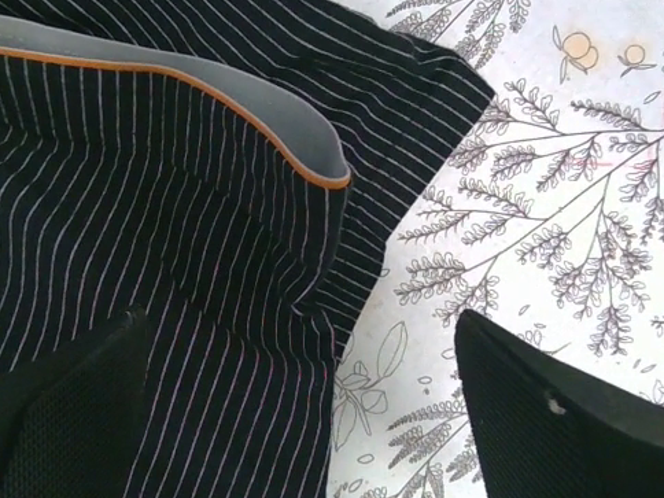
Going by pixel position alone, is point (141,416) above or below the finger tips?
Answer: Below
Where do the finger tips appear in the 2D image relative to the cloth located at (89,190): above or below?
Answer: Below
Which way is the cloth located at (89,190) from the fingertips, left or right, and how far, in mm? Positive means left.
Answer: 67
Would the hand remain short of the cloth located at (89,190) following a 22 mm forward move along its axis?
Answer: Yes
